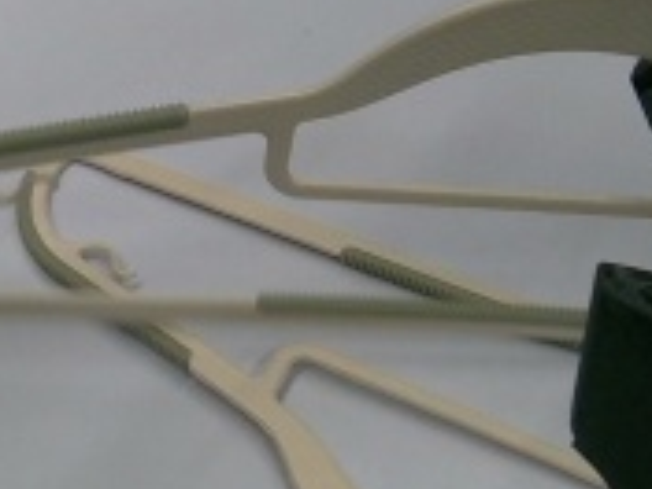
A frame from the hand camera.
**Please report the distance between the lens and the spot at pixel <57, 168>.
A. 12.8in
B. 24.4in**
A.

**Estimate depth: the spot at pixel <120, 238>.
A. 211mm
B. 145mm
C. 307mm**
C.

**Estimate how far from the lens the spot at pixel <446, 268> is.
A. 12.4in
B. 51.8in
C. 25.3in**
A.

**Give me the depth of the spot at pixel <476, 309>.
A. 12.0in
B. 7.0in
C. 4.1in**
A.

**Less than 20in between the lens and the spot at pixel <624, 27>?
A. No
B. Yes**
B.

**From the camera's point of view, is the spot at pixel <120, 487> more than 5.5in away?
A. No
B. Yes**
B.

